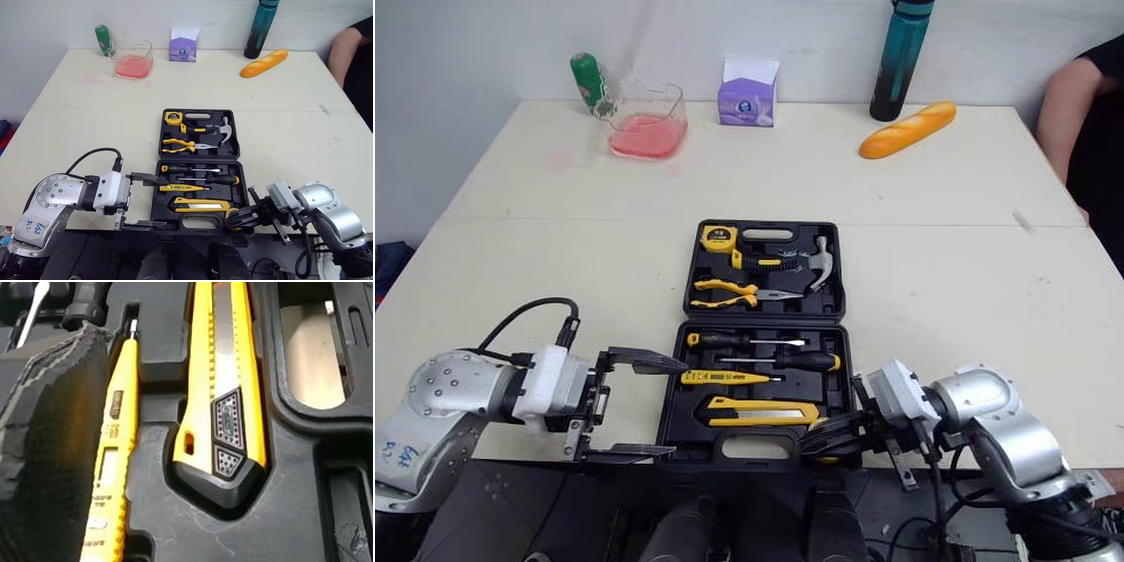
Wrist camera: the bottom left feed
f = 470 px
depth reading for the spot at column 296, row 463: 16.8 cm
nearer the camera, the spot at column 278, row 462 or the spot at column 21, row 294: The spot at column 278, row 462
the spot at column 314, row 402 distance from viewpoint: 18.4 cm
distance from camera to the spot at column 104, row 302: 22.9 cm
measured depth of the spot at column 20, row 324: 22.8 cm
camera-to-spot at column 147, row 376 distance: 20.6 cm
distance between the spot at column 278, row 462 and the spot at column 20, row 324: 14.0 cm
